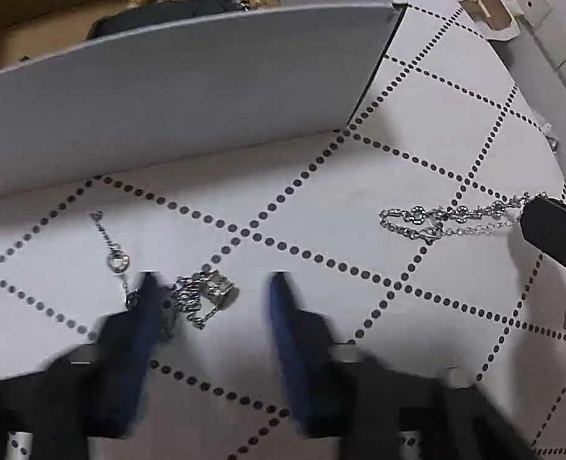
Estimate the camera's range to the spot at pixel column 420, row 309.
5.6 inches.
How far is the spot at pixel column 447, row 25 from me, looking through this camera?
7.9 inches.
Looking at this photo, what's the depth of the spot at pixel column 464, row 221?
6.2 inches.
